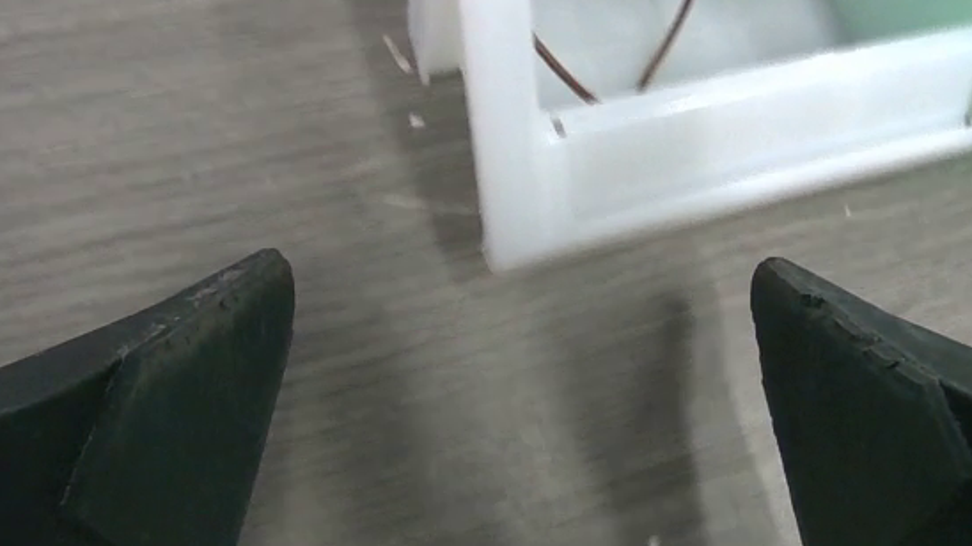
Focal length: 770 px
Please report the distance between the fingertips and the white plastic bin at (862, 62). about 3.0 inches
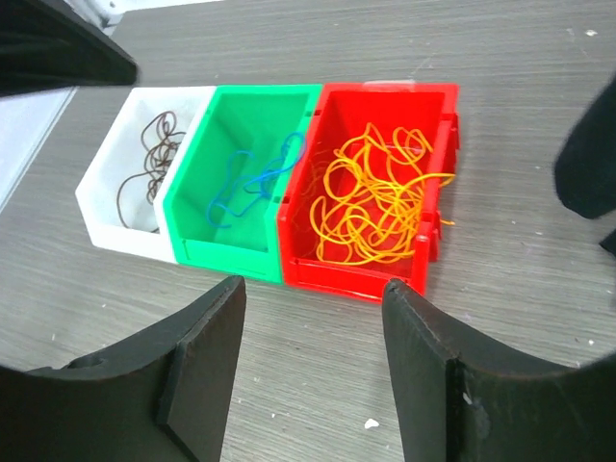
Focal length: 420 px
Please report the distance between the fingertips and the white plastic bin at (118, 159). about 15.6 inches
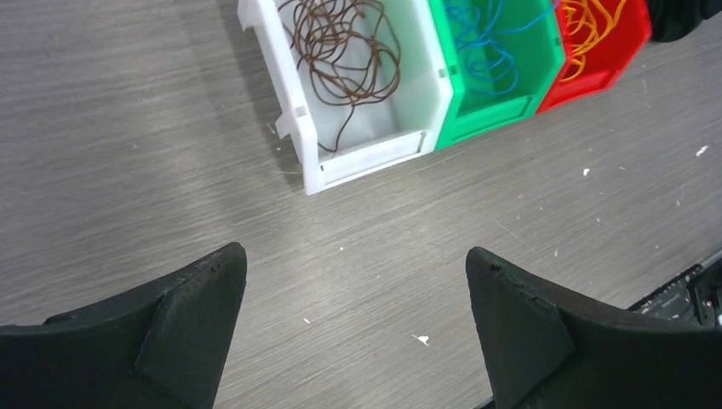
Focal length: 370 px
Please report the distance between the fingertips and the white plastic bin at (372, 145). about 6.2 inches
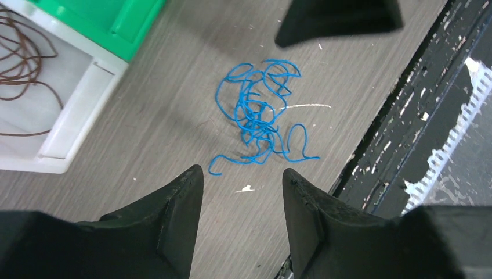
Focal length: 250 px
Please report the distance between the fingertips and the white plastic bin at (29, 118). about 9.1 inches
